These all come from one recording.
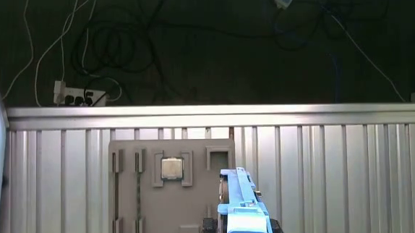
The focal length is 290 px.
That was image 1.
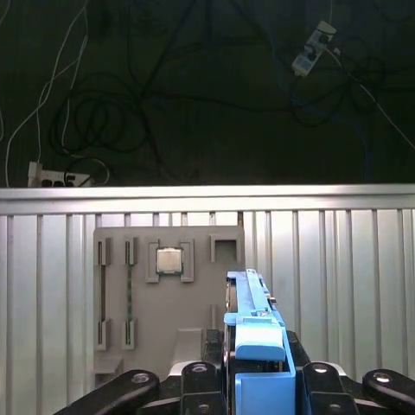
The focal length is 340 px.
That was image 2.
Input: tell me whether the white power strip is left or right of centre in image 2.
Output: left
